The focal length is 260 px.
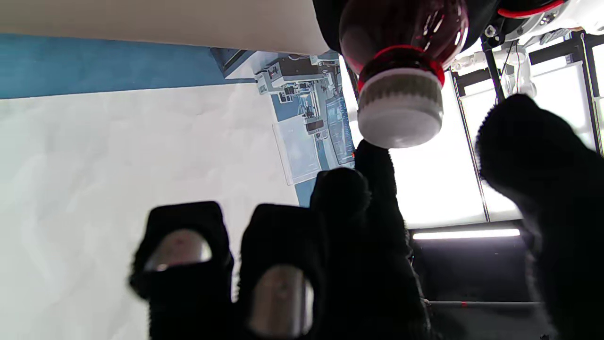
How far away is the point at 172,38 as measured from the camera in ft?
1.658

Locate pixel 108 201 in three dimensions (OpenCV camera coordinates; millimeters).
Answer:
(-357, 60, 457)

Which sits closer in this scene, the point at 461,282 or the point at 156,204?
the point at 156,204

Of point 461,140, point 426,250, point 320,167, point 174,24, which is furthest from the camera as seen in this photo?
point 426,250

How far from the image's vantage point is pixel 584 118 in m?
2.156

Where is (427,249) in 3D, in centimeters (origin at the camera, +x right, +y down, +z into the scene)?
(138.3, 94.4, 298.4)

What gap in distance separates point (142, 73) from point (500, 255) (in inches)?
132.31

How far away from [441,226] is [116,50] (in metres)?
3.169

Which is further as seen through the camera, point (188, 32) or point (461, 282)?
point (461, 282)

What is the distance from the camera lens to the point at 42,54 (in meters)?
0.405

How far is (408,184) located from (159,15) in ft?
9.543

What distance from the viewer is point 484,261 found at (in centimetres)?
273.9

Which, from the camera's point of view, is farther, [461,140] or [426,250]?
[426,250]

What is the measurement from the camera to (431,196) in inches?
112.45

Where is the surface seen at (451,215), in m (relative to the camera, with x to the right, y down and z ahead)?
(1.566, 0.519, 2.812)

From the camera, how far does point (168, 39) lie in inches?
19.82

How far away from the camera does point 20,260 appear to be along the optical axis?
1.189 feet

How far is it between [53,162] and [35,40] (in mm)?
192

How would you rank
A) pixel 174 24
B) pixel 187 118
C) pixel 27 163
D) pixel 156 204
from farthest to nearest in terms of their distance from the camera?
1. pixel 187 118
2. pixel 156 204
3. pixel 174 24
4. pixel 27 163

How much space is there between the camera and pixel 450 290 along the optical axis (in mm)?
2963

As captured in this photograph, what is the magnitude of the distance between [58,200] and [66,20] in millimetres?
270

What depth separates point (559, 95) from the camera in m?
2.199

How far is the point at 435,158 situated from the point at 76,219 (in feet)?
9.481
